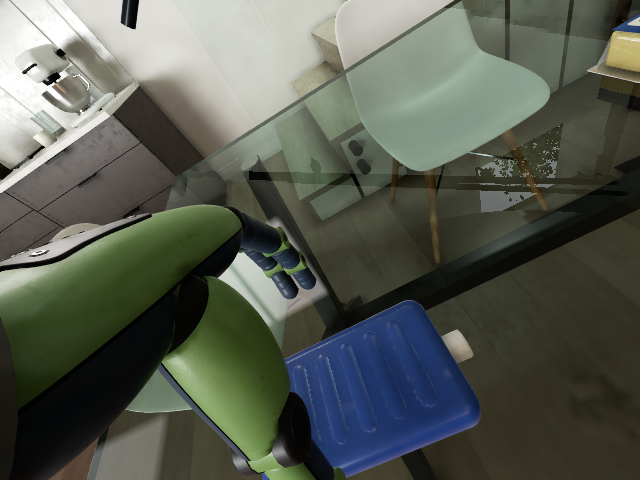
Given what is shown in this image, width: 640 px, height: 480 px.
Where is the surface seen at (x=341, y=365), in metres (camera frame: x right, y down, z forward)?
(0.017, 0.099, 0.224)

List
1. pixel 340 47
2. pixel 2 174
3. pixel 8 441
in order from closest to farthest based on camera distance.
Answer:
pixel 8 441
pixel 340 47
pixel 2 174

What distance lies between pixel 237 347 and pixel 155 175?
1.933 m

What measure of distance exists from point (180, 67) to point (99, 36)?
43.8 centimetres

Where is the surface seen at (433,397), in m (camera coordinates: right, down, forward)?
(0.074, 0.102, 0.184)

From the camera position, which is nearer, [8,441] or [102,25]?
[8,441]

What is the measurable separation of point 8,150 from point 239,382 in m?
2.892

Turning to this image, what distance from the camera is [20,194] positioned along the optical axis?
159.5 cm

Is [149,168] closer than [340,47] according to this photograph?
No

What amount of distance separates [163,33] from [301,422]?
2.326m

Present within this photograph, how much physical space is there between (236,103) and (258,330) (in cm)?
233.5

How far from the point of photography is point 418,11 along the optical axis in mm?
940

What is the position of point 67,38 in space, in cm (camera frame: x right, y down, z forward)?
(-147.3, -117.6, 165.7)

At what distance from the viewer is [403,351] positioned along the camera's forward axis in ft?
0.687

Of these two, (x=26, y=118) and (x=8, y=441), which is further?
(x=26, y=118)

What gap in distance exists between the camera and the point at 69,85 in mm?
1487

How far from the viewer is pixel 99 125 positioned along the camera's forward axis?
4.814 ft

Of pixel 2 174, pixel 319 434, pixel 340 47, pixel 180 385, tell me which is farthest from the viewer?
pixel 2 174

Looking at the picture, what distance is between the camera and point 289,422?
3.61 inches

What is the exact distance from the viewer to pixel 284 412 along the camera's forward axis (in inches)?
3.61

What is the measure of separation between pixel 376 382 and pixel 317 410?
49 millimetres

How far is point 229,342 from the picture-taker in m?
0.076

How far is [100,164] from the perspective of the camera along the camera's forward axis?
158.8 centimetres
